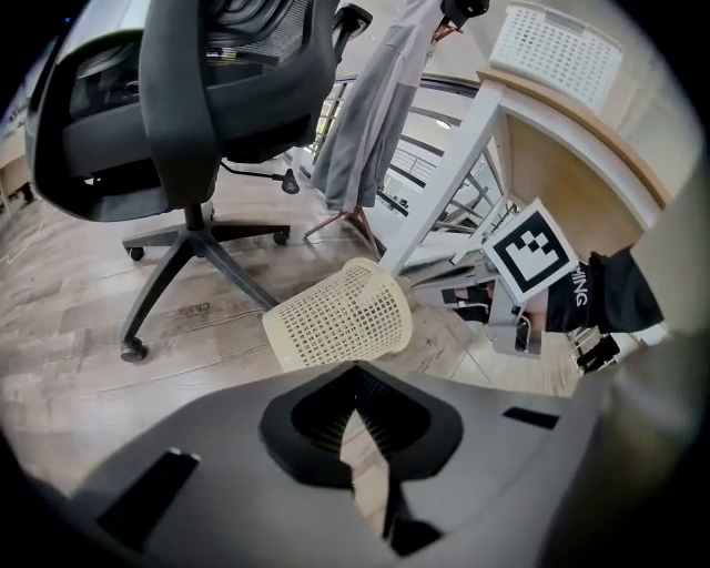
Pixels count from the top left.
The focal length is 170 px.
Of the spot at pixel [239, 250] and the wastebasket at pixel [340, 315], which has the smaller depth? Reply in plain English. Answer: Pretty sure it's the wastebasket at pixel [340, 315].
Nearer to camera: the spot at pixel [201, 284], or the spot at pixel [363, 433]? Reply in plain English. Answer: The spot at pixel [363, 433] is the nearer one.
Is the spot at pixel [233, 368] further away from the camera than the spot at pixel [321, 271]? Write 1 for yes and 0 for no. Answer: 0
